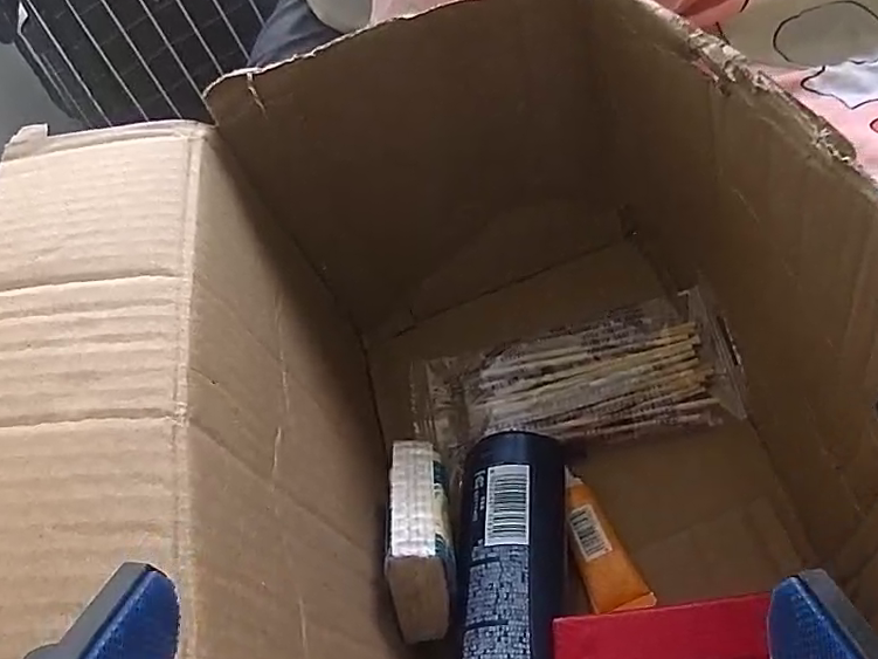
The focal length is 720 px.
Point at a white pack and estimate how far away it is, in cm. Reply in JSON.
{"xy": [415, 539], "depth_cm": 23.1}
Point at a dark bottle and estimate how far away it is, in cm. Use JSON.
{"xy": [509, 620], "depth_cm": 22.5}
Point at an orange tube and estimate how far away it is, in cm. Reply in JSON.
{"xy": [608, 556], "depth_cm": 25.9}
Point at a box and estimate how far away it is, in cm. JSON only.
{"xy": [80, 386], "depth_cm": 16.0}
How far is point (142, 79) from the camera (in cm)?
74.6
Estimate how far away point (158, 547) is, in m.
0.141
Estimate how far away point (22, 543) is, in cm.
13.2
